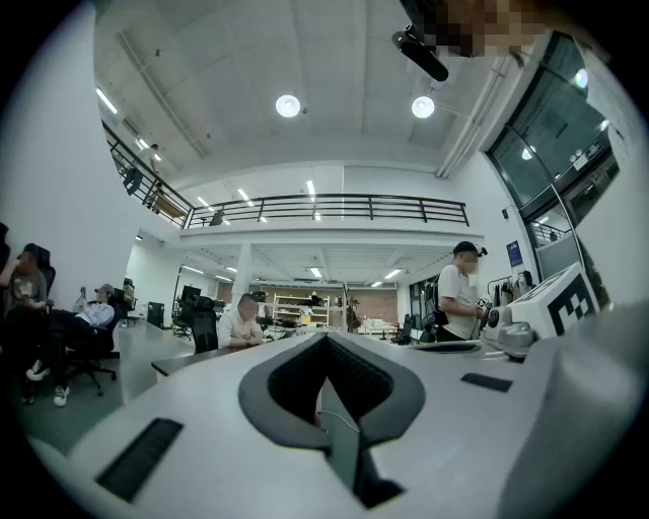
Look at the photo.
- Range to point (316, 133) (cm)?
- 381 centimetres
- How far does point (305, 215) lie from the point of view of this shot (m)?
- 2.99 metres
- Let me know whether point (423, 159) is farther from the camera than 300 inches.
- no
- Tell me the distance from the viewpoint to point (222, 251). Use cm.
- 428 centimetres
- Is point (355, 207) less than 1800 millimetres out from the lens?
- no
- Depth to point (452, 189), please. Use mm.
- 3512 millimetres
